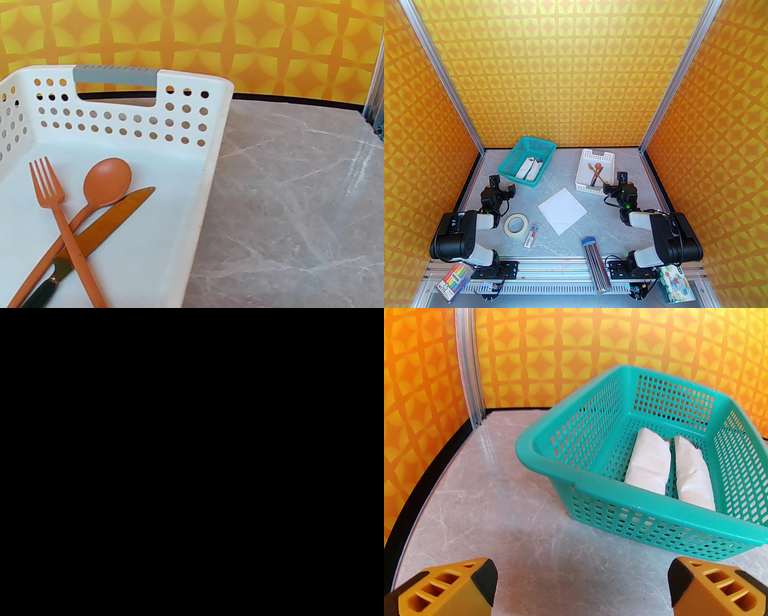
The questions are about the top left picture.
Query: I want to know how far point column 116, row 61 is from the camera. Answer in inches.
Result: 17 inches or so.
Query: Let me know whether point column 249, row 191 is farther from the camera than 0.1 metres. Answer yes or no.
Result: Yes.
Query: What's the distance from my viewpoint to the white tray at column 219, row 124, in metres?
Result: I'd say 0.22 metres.
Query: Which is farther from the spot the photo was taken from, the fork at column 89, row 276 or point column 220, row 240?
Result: Point column 220, row 240 is farther.
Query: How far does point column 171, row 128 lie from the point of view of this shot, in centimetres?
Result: 30 centimetres or so.
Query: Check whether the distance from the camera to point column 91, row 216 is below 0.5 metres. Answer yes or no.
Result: Yes.
